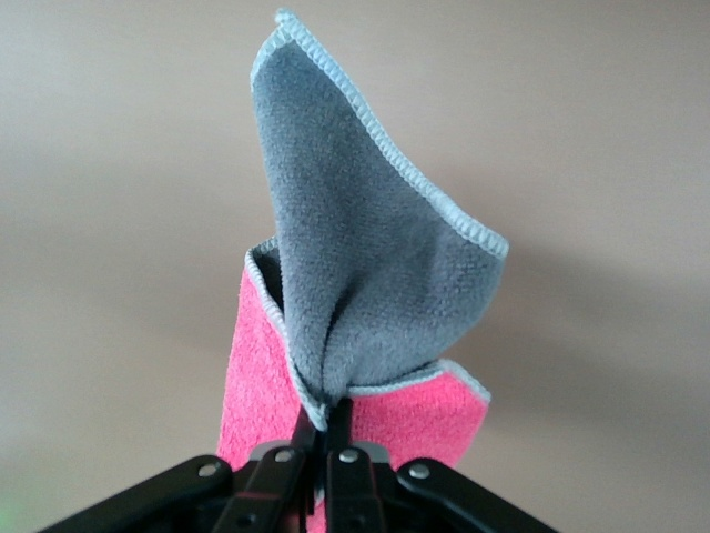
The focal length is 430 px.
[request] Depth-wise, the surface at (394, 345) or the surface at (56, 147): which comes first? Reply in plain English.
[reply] Comparing the surface at (394, 345) with the surface at (56, 147), the nearer to the camera is the surface at (394, 345).
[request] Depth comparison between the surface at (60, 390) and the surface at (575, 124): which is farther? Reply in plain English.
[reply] Comparing how far the surface at (60, 390) and the surface at (575, 124) are from the camera, the farther is the surface at (60, 390).
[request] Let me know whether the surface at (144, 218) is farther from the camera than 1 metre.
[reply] no
